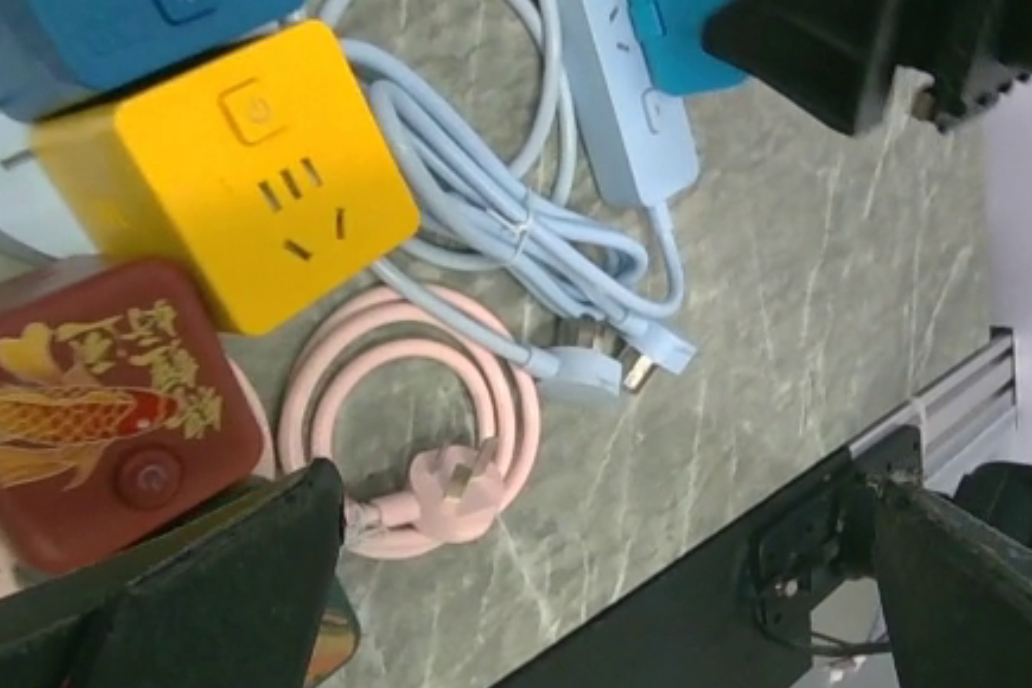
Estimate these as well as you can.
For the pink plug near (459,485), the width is 34 mm.
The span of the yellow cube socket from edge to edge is 78 mm.
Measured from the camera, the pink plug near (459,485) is 338 mm away.
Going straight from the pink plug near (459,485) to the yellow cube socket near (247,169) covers 153 mm.
